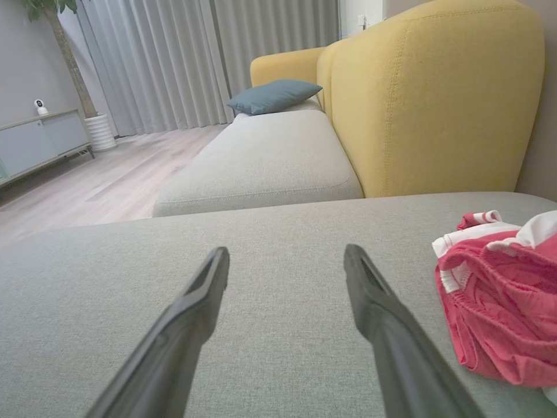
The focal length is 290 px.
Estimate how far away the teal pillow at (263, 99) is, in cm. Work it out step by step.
Real size ≈ 52.4 cm
Opposite edges: (234, 109), (314, 84)
Size in pixels = √((314 − 234)² + (109 − 84)²) = 84 px
Distance from the camera = focal length × real size ÷ size in pixels = 290 × 52.4 ÷ 84 = 180.9 cm
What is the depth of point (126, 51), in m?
3.407
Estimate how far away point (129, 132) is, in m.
3.915
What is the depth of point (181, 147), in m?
2.841
